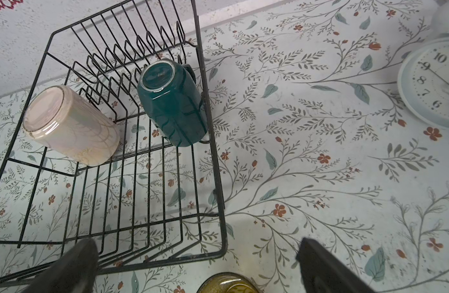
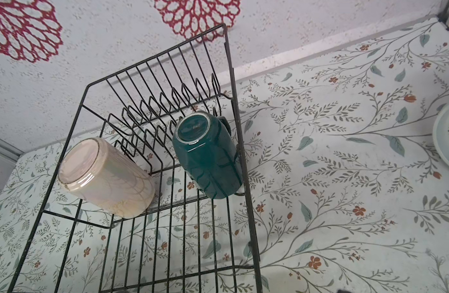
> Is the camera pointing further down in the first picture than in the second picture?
yes
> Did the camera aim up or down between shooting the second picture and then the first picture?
down
